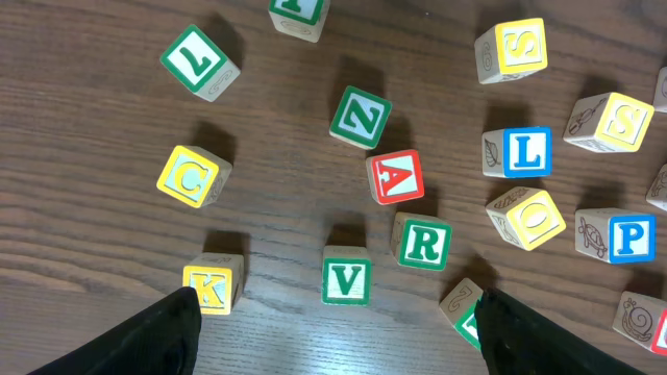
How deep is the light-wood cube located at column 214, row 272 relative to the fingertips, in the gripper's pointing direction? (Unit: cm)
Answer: 9.3 centimetres.
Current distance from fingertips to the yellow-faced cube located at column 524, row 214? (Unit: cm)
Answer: 16.6 centimetres.
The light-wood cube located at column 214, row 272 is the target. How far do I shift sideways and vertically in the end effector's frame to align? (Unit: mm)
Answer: 74 millimetres left, 66 millimetres down.
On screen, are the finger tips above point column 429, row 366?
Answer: Yes.
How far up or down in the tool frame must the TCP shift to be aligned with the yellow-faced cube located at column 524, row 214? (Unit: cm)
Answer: 3.5 centimetres down.
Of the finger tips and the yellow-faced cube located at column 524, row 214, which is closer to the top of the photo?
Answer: The yellow-faced cube located at column 524, row 214.
